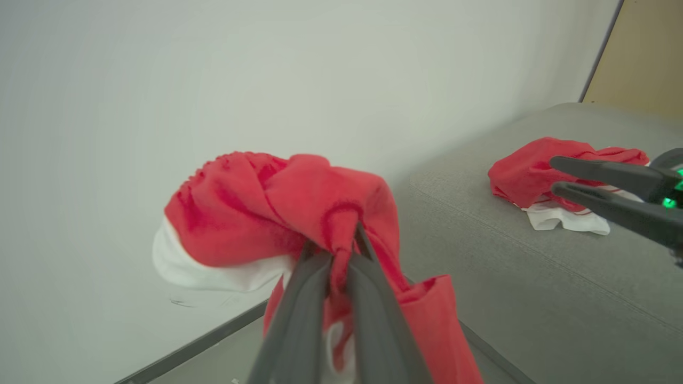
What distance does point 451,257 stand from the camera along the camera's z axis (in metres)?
0.473

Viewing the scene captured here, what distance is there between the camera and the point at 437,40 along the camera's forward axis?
22.33 inches

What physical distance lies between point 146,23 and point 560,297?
0.634 meters

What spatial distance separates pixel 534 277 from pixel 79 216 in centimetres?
64.1

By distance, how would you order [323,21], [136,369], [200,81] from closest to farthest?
[200,81] < [323,21] < [136,369]

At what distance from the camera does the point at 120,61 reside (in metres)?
0.285

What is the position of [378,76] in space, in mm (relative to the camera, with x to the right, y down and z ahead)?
(75, -220, 519)

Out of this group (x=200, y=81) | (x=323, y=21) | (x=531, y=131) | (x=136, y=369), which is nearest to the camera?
(x=200, y=81)

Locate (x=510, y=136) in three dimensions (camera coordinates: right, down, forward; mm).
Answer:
(439, -126, 663)

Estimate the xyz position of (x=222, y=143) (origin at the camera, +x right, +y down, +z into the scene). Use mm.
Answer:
(-183, -65, 399)

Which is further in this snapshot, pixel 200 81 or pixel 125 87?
pixel 200 81

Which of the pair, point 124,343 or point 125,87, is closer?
point 125,87

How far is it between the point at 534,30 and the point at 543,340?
915 millimetres

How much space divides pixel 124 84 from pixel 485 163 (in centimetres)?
62.2

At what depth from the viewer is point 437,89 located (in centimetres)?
64.6

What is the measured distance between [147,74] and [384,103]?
0.422 metres

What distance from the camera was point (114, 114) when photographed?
0.304 metres

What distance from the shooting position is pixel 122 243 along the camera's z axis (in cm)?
37.4

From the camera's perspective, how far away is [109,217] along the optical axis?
0.349 meters

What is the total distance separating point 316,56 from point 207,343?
64.0 centimetres

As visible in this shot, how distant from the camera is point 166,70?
316 mm

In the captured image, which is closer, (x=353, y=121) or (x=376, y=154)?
(x=353, y=121)

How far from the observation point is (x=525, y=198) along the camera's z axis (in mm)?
385
